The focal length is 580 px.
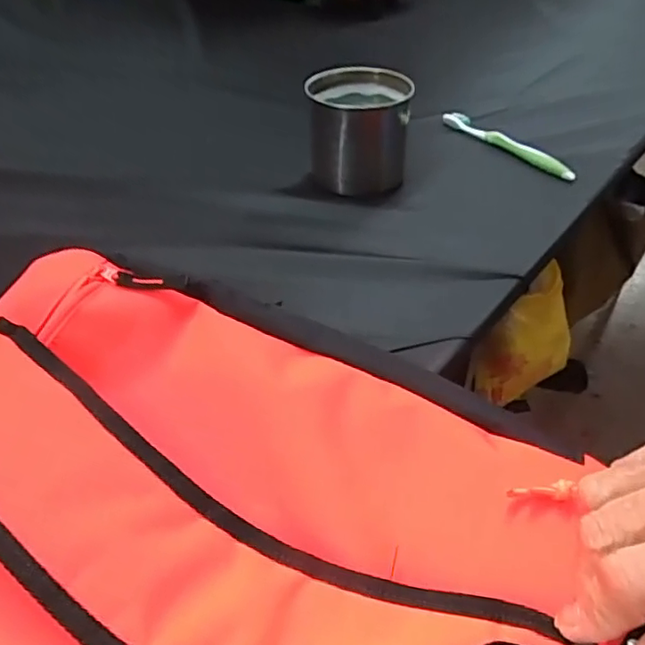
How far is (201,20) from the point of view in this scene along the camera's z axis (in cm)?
130.0

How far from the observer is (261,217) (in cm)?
55.7

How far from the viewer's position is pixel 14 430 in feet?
0.932

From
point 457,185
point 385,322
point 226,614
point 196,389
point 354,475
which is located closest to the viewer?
point 226,614

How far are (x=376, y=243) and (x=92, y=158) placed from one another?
1.654 ft

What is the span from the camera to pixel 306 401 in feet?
1.130

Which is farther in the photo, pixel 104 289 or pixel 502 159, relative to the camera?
pixel 502 159

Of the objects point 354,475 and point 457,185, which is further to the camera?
point 457,185

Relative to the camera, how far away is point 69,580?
0.823ft

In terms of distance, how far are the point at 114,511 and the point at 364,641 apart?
0.125 meters

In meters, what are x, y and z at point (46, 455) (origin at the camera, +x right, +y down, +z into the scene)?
(-0.132, 0.064, 0.279)

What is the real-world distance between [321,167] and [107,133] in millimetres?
394

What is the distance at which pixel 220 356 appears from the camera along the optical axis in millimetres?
366

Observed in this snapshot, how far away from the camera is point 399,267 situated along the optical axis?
18.87 inches

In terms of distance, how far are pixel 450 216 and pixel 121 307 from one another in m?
0.336

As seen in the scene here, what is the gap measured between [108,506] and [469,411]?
20.8 cm

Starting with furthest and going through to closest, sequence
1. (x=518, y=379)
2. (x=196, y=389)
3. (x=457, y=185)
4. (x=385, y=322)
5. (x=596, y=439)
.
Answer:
(x=596, y=439) > (x=518, y=379) > (x=457, y=185) > (x=385, y=322) > (x=196, y=389)

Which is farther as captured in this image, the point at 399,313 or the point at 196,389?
the point at 399,313

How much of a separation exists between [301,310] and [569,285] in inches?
27.02

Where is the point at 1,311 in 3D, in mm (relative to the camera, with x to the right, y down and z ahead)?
(-196, -7, 357)

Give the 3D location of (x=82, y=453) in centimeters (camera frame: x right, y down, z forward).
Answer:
(-11.6, 6.3, 28.2)

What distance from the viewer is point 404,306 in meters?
0.459

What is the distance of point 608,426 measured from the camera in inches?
50.40
